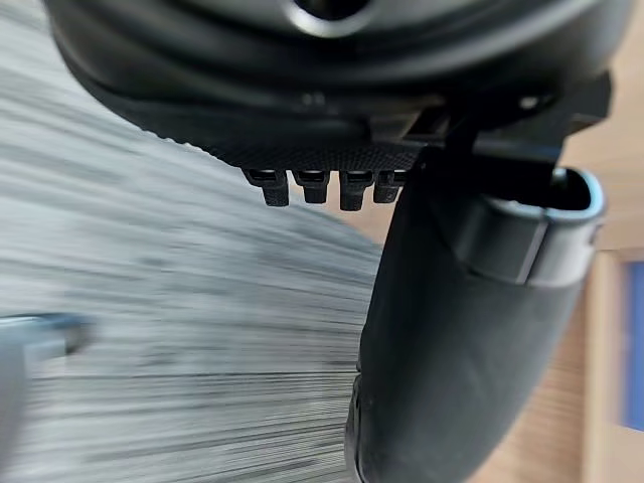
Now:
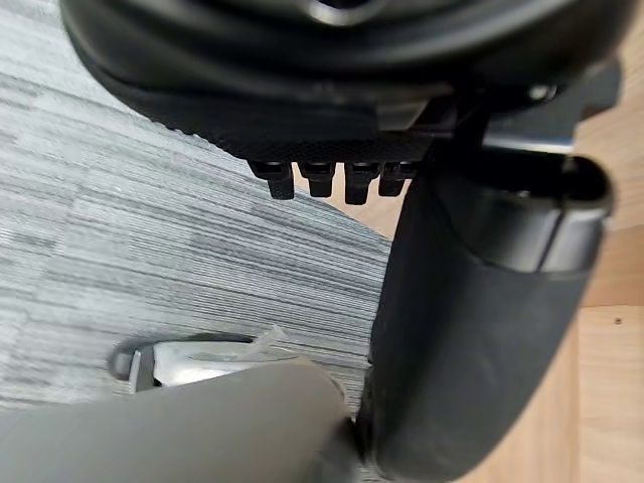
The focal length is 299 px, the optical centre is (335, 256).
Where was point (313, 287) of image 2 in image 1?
[331, 279]
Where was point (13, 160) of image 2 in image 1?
[118, 198]
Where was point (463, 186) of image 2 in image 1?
on the gripper
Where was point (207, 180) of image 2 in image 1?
[258, 205]
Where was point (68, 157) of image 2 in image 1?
[160, 193]
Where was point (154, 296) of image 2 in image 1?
[233, 295]
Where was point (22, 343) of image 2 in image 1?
[149, 338]
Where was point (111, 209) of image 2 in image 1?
[197, 233]
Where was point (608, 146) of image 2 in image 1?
hidden
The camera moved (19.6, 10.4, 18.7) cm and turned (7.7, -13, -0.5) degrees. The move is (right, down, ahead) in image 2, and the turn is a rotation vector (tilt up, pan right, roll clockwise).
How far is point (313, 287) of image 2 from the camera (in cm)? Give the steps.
Same point in image 1: (331, 279)
Lens distortion: small
Corrected for the turn = (331, 279) rotated by (-7.7, 13, 0.5) degrees = (400, 322)
Disparity in x = 400 − 313 = 87 px
Pixels from centre = 400 − 335 = 65 px
Depth = (focal length × move right − pixels from centre × move ahead) ÷ disparity = (299 × 19.6 − 65 × 18.7) ÷ 87 = (5860.4 − 1215.5) ÷ 87 = 4644.9 ÷ 87 = 53.4 cm
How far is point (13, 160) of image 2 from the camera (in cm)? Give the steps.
Same point in image 1: (118, 198)
Lens distortion: too large to triangulate
Depth by eye ≈ 39.8 cm
